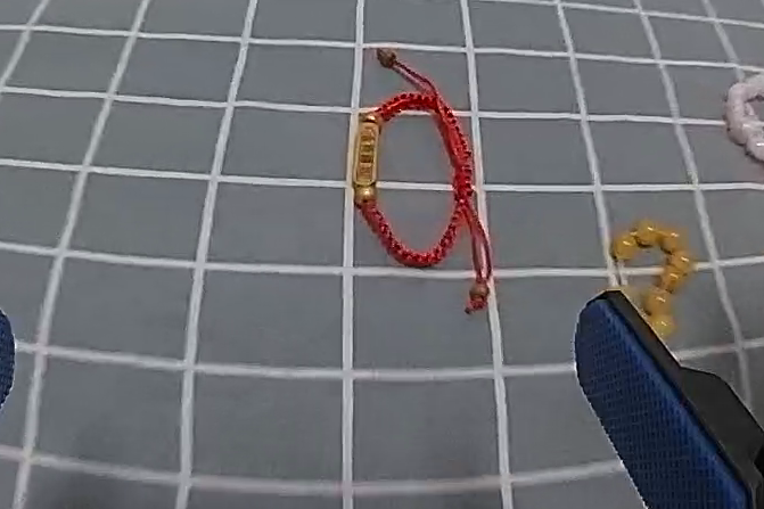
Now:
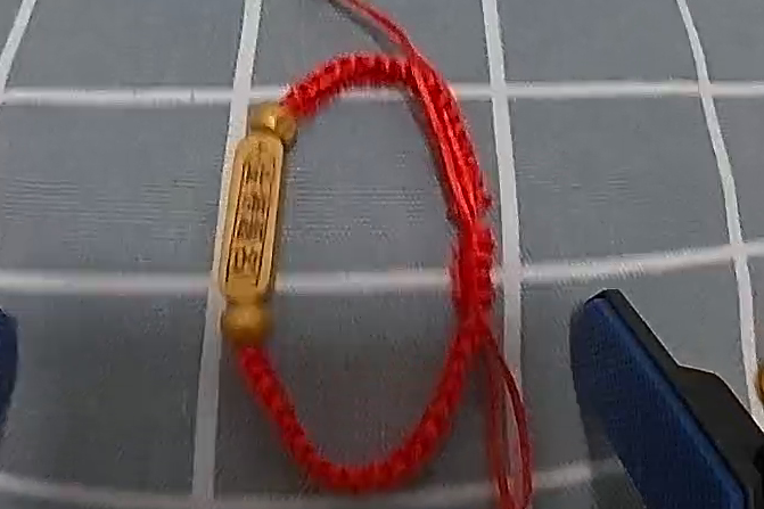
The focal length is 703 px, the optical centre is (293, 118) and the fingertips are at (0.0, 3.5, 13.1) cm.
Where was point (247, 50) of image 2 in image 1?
[357, 89]
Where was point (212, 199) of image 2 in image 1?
[345, 151]
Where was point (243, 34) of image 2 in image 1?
[354, 83]
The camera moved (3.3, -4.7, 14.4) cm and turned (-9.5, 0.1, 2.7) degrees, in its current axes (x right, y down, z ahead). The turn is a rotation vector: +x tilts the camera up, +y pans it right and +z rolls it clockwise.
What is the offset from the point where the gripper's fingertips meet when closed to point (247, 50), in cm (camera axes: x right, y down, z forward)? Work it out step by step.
In image 1: (357, 89)
Lens distortion: small
With the camera's turn undone = (357, 89) rotated by (9.5, -0.1, -2.7) degrees = (353, -33)
Shift in x = 353 - 247 = 106 px
Pixels from centre = 353 - 293 = 60 px
Depth = (focal length × move right - pixels from centre × move ahead) / shift = (703 × 3.3 - 60 × 14.4) / 106 = (2319.9 - 864) / 106 = 1455.9 / 106 = 13.7 cm
Right of the camera = (x - centre x) × depth / focal length = (247 - 293) × 13.7 / 703 = -0.9 cm
Down from the camera = (y - centre y) × depth / focal length = (50 - 118) × 13.7 / 703 = -1.3 cm
Offset = (right, down, depth) - fingertips = (-0.9, -1.3, 13.7) - (0.0, 3.5, 13.1) = (-0.9, -4.8, 0.6) cm
Would the fingertips close on that exact spot? no
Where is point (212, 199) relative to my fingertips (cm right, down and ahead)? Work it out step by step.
In image 1: (345, 151)
Lens distortion: small
With the camera's turn undone = (345, 151) rotated by (9.5, -0.1, -2.7) degrees = (343, 32)
Shift in y = 32 - 199 = -167 px
Pixels from centre = 32 - 118 = -86 px
Depth = (focal length × move down - pixels from centre × move ahead) / shift = (703 × (-4.7) - (-86) × 14.4) / (-167) = (-3304.1 - (-1238.4)) / (-167) = -2065.7 / (-167) = 12.4 cm
Right of the camera = (x - centre x) × depth / focal length = (212 - 293) × 12.4 / 703 = -1.4 cm
Down from the camera = (y - centre y) × depth / focal length = (199 - 118) × 12.4 / 703 = 1.4 cm
Offset = (right, down, depth) - fingertips = (-1.4, 1.4, 12.4) - (0.0, 3.5, 13.1) = (-1.4, -2.1, -0.7) cm
Would the fingertips close on that exact spot? no
